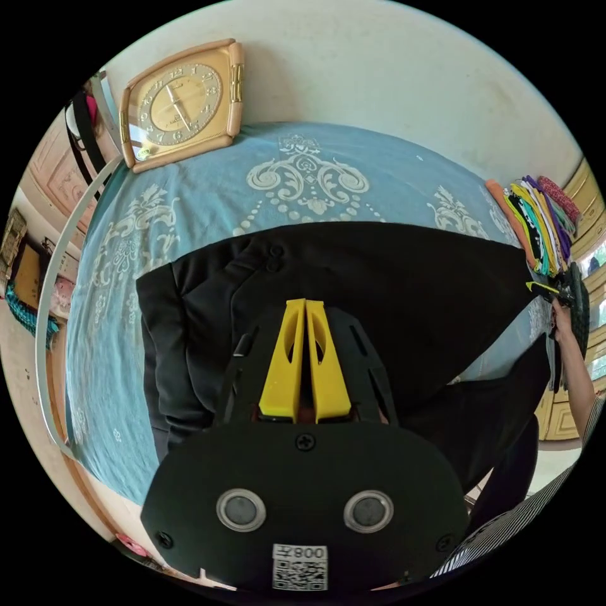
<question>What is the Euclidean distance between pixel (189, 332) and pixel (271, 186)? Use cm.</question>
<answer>29.1</answer>
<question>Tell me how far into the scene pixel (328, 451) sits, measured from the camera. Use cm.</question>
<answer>4.5</answer>
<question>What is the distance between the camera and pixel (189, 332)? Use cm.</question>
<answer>18.6</answer>
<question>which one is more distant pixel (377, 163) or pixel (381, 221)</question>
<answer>pixel (377, 163)</answer>
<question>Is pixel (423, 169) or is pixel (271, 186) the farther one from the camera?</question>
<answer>pixel (423, 169)</answer>
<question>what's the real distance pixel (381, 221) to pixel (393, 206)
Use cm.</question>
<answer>6.4</answer>
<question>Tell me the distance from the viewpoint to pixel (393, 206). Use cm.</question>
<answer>30.3</answer>
